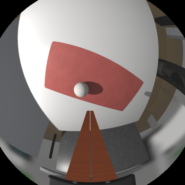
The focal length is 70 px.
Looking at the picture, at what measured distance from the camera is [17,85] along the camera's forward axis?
265mm

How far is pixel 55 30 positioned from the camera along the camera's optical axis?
147mm

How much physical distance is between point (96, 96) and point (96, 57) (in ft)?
0.586

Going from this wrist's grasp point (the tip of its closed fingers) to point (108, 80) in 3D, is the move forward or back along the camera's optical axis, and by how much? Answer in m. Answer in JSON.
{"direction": "forward", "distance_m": 0.147}

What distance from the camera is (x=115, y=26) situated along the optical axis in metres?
0.153

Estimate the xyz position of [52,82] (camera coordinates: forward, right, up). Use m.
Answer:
(0.265, -0.180, 0.044)

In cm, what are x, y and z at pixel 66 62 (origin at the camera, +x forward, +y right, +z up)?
(22.4, -9.8, 11.7)

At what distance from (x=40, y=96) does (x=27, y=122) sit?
0.318m

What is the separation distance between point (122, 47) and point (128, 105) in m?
0.323

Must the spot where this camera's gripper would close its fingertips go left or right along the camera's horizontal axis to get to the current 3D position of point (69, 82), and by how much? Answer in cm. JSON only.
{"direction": "left", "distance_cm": 9.3}

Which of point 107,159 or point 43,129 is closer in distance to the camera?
point 107,159

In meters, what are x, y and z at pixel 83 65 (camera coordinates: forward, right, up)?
(0.236, -0.036, 0.103)

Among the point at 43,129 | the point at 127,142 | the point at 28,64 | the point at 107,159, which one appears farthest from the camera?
the point at 43,129

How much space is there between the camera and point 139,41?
0.174 m

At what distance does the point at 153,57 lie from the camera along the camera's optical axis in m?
0.206

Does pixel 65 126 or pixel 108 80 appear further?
pixel 65 126

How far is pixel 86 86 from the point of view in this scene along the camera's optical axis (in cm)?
24.3

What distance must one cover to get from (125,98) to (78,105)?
25.2 centimetres

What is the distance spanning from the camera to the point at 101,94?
1.015ft

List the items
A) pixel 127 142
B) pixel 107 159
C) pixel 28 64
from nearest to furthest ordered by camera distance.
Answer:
1. pixel 107 159
2. pixel 28 64
3. pixel 127 142

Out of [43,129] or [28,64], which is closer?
[28,64]

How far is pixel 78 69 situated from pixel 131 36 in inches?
10.35

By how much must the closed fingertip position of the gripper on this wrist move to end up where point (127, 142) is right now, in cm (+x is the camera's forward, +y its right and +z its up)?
(28.9, 31.7, -40.4)

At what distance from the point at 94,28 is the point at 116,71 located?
0.193m

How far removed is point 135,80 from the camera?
0.899 ft

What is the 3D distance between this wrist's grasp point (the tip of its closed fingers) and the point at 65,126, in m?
0.460

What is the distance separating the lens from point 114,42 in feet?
0.622
